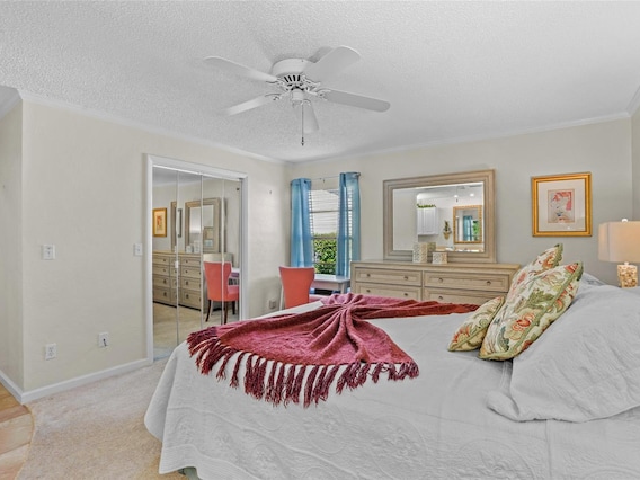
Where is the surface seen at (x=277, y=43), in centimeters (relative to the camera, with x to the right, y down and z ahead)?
(-24, -111, 208)

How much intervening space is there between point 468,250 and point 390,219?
3.39ft

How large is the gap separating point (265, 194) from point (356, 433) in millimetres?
4103

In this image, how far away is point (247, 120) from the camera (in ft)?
11.6

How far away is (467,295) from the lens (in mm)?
3634

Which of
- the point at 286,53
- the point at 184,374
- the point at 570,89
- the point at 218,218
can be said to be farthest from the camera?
the point at 218,218

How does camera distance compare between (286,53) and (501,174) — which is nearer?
(286,53)

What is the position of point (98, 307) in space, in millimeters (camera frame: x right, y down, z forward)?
(-1975, 599, 3324)

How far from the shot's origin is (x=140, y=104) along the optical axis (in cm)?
310

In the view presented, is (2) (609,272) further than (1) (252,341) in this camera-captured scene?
Yes

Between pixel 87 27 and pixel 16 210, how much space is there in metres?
1.78

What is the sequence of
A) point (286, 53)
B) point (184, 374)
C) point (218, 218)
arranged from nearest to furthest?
1. point (184, 374)
2. point (286, 53)
3. point (218, 218)

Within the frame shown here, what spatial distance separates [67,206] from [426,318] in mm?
3018

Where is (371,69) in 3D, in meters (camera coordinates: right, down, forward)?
(0.34, -1.13, 2.42)

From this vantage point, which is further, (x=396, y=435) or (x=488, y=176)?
(x=488, y=176)

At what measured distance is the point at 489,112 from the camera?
10.6ft

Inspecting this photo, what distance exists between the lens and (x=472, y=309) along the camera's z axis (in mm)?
2565

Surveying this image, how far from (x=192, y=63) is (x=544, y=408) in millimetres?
2580

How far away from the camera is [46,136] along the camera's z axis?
9.92 ft

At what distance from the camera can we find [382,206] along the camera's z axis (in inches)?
185

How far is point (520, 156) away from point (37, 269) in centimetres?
453

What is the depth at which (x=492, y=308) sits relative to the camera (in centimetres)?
177

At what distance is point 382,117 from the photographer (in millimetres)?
3422
